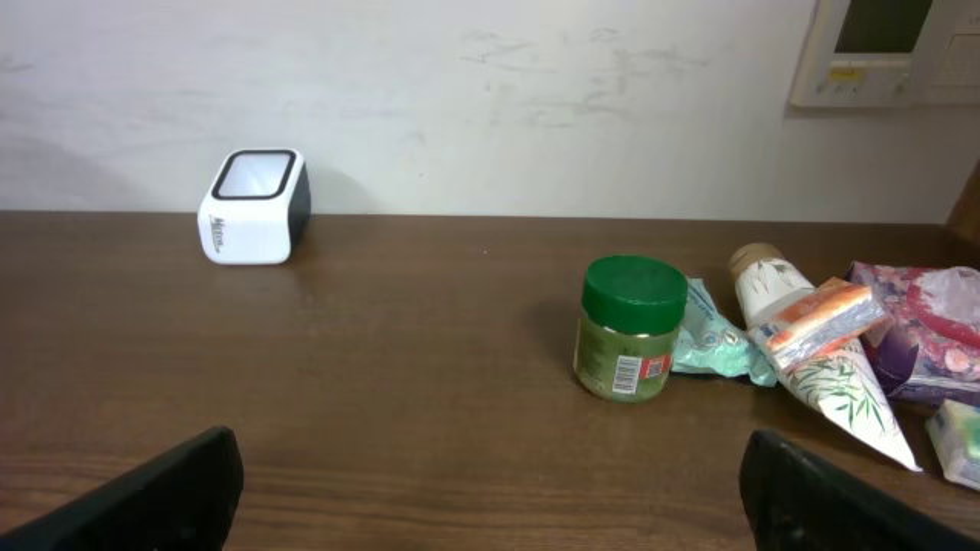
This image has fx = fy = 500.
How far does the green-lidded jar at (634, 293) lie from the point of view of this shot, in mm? 313 mm
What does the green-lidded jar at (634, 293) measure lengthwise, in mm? 100 mm
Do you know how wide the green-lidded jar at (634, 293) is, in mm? 61 mm
